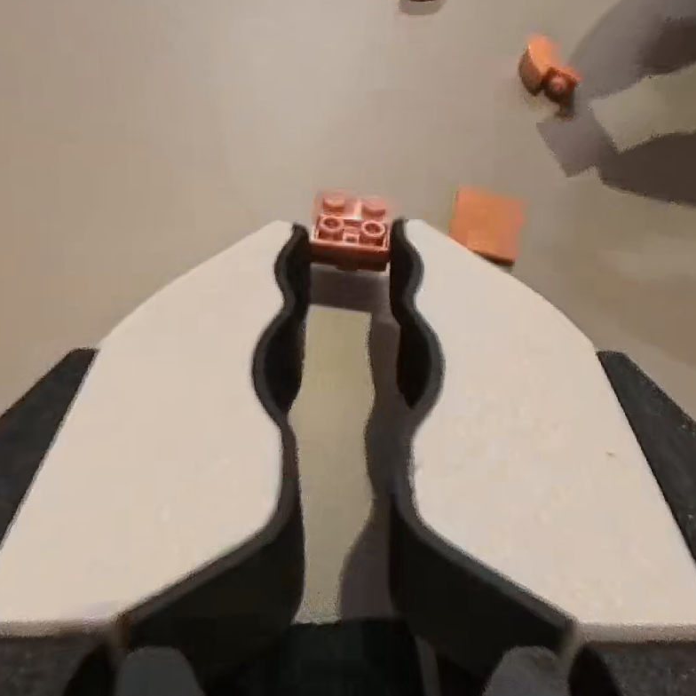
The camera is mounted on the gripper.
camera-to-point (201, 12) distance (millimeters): 170
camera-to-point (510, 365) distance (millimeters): 92
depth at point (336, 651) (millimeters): 142
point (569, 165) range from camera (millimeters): 171
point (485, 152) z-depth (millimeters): 170
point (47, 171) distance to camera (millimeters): 156
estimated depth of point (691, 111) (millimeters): 179
